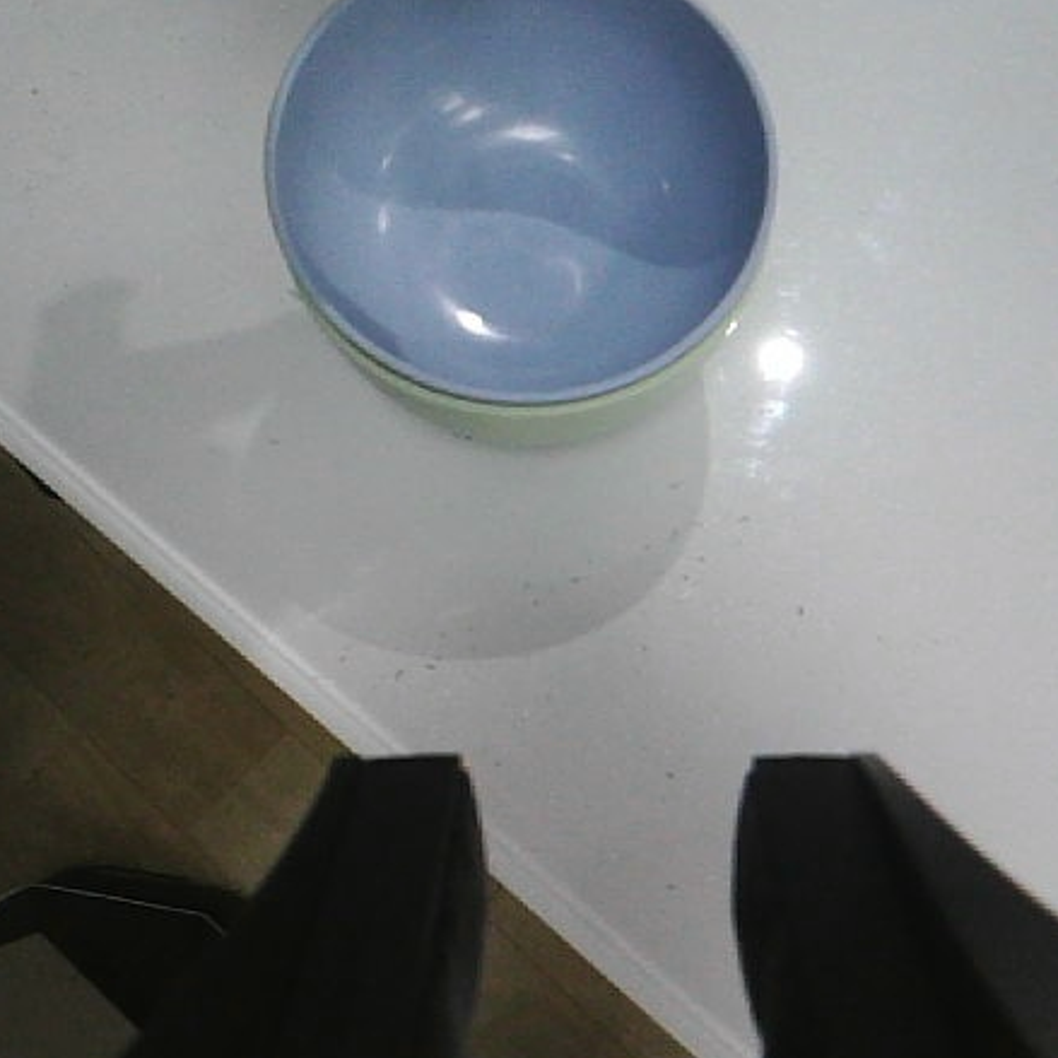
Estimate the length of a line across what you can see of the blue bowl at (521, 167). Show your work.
Real size ≈ 13.1 cm
Opposite edges: (268, 191), (770, 191)
Size in the image = 770 - 268 = 502 px
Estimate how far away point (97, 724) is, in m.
1.11
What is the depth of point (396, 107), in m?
0.34
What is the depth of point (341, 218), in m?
0.34
